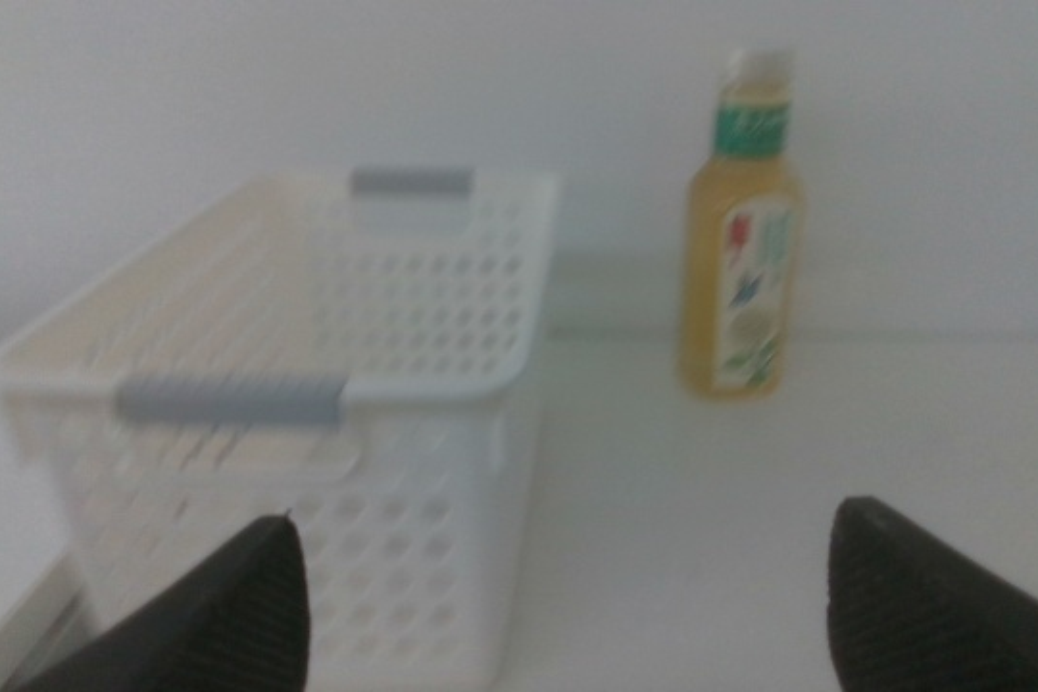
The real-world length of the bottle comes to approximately 20.3 centimetres.
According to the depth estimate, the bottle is 47.7 centimetres from the camera.
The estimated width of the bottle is 6.2 centimetres.
